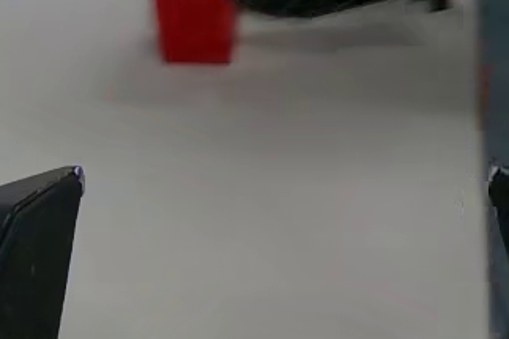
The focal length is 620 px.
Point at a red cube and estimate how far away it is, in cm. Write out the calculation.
Location: (193, 7)
Edges: (154, 7), (232, 4)
Size in the image = √((232 - 154)² + (7 - 4)²) = 78 px
Physical size ≈ 3.2 cm
Depth = focal length × physical size / size in the image = 620 × 3.2 / 78 = 25.4 cm
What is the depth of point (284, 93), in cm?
25.1
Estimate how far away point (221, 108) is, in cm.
24.8
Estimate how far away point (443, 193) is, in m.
0.210
